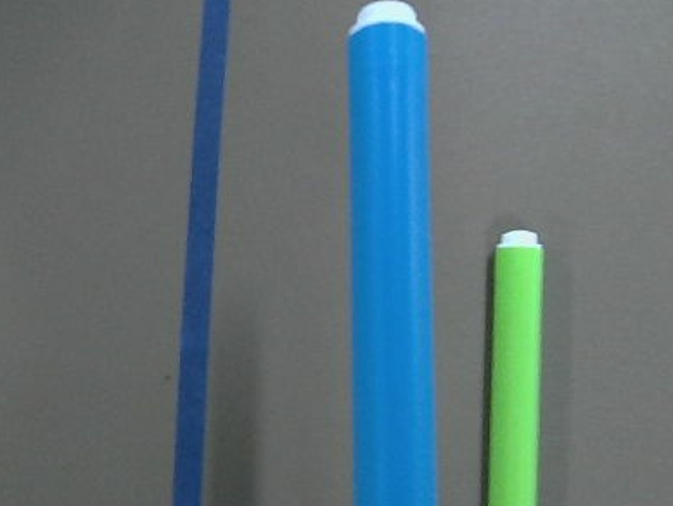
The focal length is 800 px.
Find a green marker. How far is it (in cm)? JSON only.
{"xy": [514, 385], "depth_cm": 26.2}
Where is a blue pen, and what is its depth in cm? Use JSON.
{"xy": [390, 297], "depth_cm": 14.0}
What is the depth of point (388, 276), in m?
0.140
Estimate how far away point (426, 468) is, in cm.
14.0
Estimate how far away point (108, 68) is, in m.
0.299
